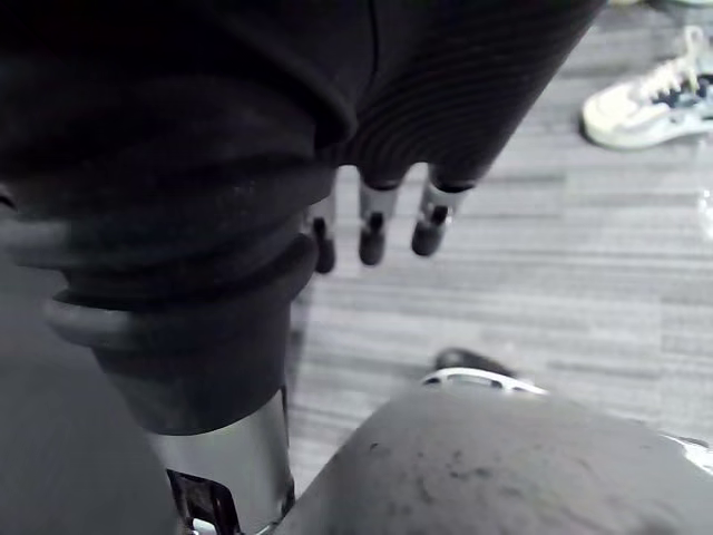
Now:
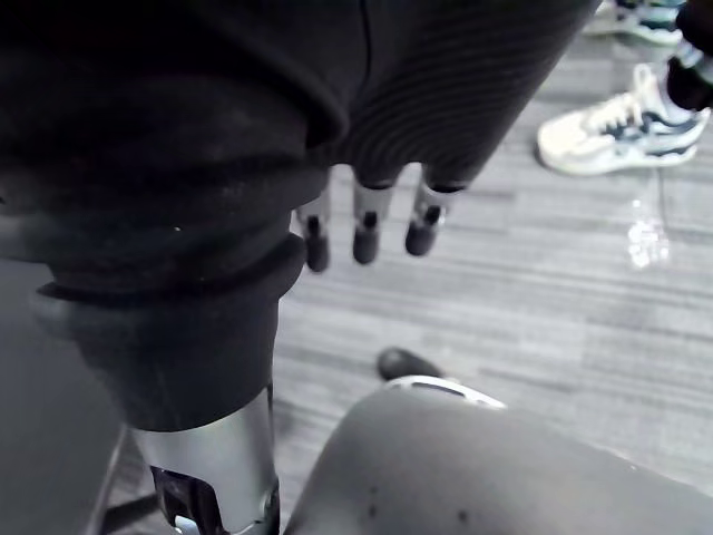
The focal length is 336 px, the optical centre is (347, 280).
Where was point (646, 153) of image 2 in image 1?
[704, 118]
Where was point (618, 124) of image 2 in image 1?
[672, 90]
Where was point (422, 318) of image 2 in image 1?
[479, 314]
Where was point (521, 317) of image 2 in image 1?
[589, 303]
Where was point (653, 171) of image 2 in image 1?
[710, 136]
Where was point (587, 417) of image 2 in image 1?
[674, 404]
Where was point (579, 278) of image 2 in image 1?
[647, 256]
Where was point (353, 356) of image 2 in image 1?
[408, 360]
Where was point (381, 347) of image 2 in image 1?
[438, 348]
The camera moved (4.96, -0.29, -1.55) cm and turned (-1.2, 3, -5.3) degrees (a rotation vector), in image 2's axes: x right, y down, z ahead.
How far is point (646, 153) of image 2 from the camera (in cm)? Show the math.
Same point in image 1: (704, 118)
Lens distortion: too large to triangulate
Estimated depth ≈ 48.2 cm
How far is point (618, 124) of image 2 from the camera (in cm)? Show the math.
Same point in image 1: (672, 90)
Lens distortion: too large to triangulate
Estimated depth ≈ 47.4 cm
